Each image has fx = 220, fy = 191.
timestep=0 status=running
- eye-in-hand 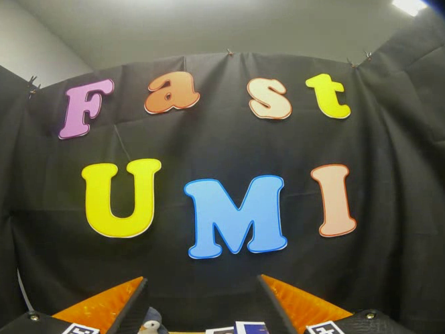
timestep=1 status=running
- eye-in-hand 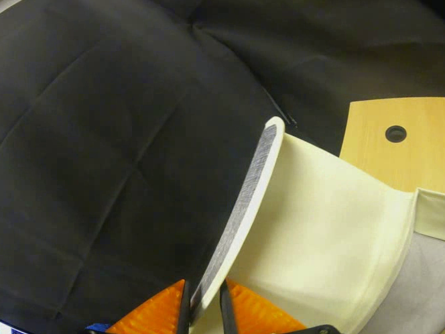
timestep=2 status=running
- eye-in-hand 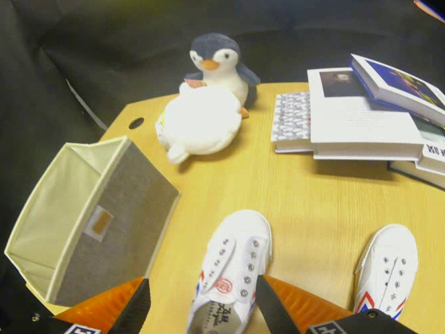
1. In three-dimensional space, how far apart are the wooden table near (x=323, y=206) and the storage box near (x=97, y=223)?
31.3 cm
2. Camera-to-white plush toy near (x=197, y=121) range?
37.8 cm
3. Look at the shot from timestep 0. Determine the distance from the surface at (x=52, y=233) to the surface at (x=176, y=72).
103.1 cm
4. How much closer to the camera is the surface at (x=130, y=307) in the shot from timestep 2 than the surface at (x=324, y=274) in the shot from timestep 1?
7.7 cm
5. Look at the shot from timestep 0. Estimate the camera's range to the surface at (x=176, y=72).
97.9 cm
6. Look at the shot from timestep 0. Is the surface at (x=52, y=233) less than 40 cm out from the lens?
No
